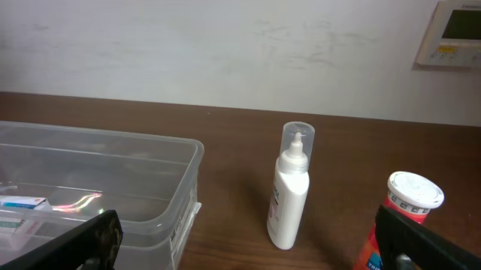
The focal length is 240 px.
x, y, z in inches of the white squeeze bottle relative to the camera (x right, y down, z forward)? (2.0, 1.7, 9.3)
